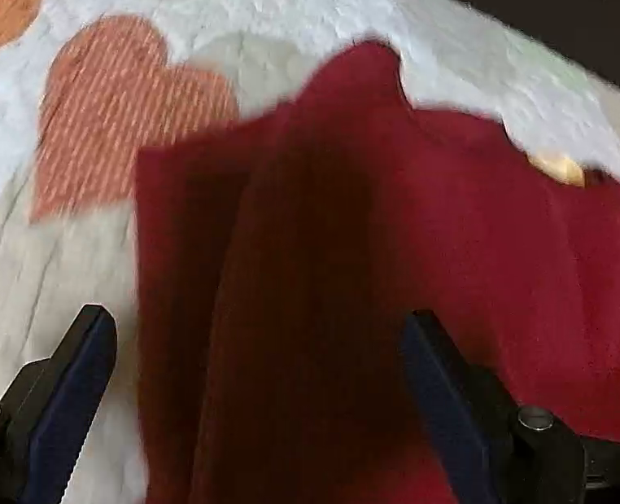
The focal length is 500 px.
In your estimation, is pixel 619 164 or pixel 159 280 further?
pixel 619 164

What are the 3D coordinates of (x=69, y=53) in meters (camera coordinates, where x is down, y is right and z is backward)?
(-0.084, -0.102, -0.185)

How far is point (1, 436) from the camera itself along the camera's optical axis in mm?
68

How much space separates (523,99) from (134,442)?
276 mm

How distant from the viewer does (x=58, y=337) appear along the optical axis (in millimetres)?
156

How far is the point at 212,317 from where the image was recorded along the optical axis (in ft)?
0.515

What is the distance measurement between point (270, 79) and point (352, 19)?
0.234 ft

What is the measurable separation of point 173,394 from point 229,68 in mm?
140

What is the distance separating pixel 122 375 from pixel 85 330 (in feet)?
0.224

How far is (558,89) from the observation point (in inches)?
11.94

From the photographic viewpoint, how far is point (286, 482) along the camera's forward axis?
0.436 ft

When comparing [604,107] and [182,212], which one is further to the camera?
[604,107]

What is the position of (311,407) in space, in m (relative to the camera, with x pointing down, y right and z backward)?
(0.045, 0.001, -0.139)

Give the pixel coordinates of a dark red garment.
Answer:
(425,282)

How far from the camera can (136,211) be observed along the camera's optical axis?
17.9cm

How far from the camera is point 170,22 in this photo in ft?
0.681

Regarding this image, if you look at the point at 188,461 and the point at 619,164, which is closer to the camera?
the point at 188,461

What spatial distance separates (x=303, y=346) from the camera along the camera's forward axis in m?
0.144
